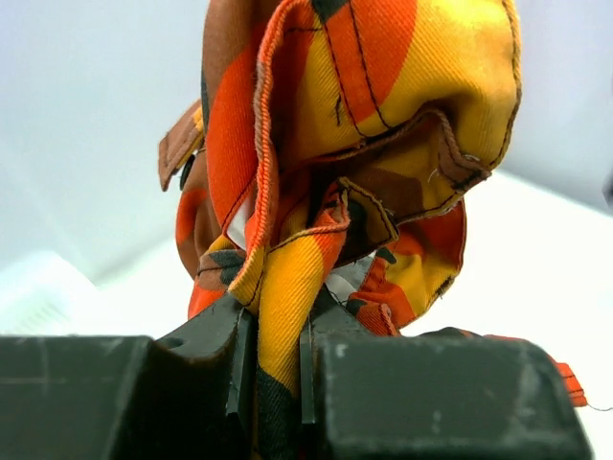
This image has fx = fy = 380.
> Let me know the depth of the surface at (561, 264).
643 millimeters
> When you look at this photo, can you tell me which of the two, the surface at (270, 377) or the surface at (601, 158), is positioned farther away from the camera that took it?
the surface at (601, 158)
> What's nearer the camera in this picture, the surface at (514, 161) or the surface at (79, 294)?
the surface at (79, 294)
